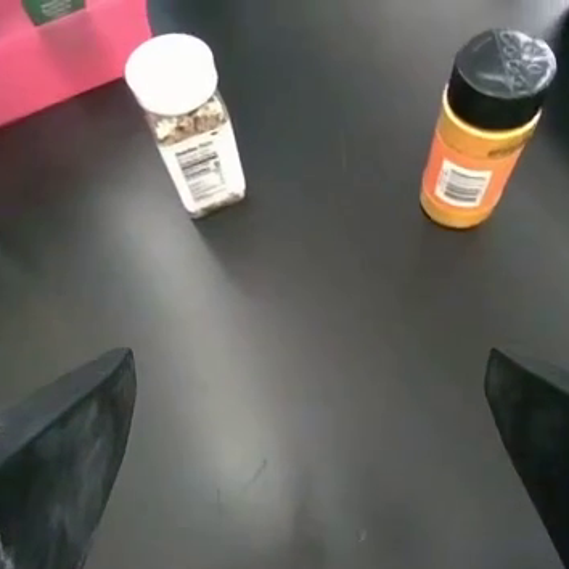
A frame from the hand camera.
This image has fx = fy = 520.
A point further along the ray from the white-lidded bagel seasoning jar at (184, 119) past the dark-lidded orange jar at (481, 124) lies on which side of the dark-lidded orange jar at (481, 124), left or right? Right
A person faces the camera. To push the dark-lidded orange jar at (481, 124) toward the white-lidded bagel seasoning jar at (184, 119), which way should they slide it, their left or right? Right
